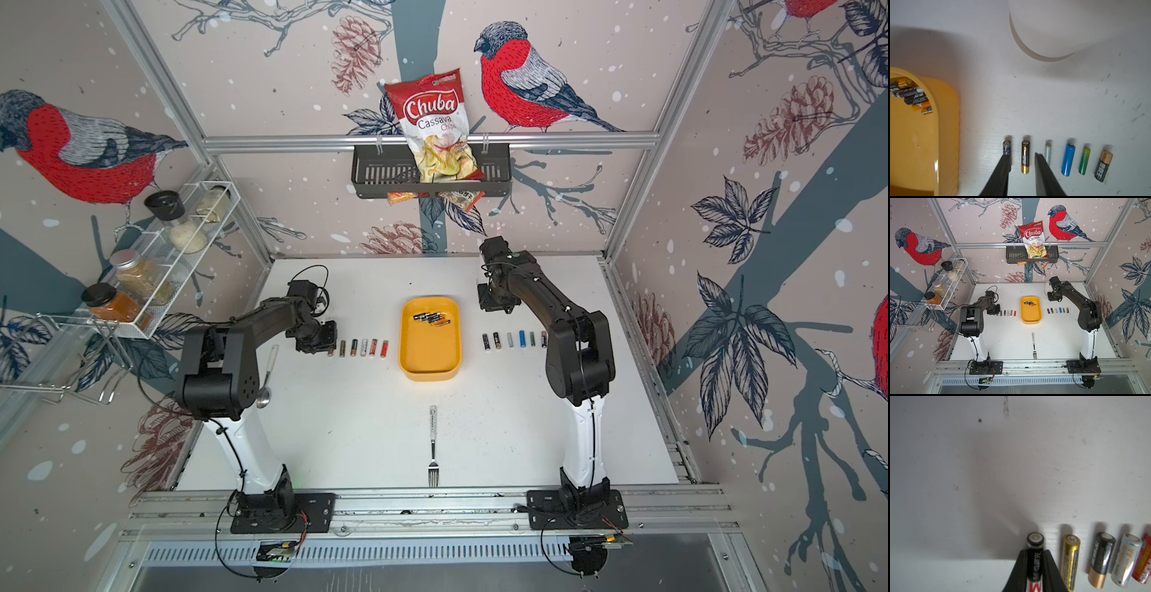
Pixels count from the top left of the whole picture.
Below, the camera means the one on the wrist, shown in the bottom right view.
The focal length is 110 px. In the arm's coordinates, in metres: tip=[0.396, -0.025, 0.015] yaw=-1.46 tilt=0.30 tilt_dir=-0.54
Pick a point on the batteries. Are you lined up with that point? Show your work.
Batteries: pixel (1100, 557)
Spot straight below the gripper: (1035, 554)
Error right in the picture: about 0.055 m
Error up in the picture: about -0.002 m
Picture right, in the arm's axes = (cos(yaw), sin(yaw)) = (cos(-1.46), sin(-1.46)) = (0.111, -0.994)
Picture up, in the arm's axes = (-sin(yaw), cos(yaw)) = (0.994, 0.111)
Move = error right * picture right + error up * picture up = 0.055 * (0.111, -0.994) + (-0.002) * (0.994, 0.111) = (0.004, -0.055) m
New position = tip + move = (0.396, -0.025) + (0.004, -0.055) = (0.400, -0.080) m
Length of the move = sqrt(0.004^2 + (-0.055)^2) = 0.055 m
Lined up (within 0.02 m)? 0.055 >= 0.02, so no
